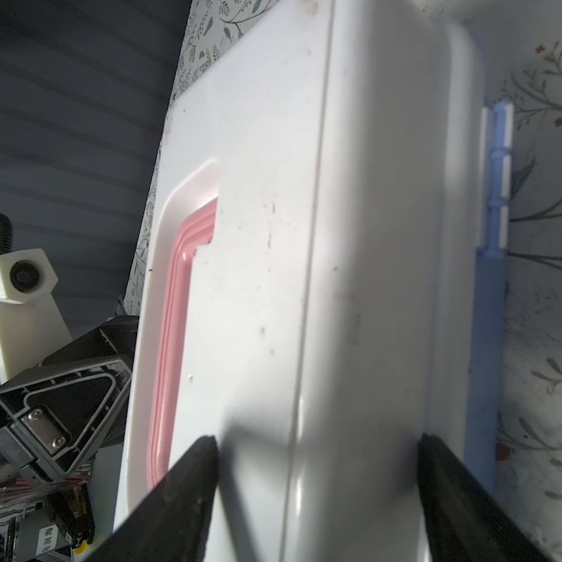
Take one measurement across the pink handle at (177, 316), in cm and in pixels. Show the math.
Real size ≈ 12.4 cm
Opposite edges: (147, 475), (198, 209)
Apparent size = √((198 − 147)² + (475 − 209)²) = 271 px
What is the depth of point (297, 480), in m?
0.071
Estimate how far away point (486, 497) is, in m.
0.070
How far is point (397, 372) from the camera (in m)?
0.084
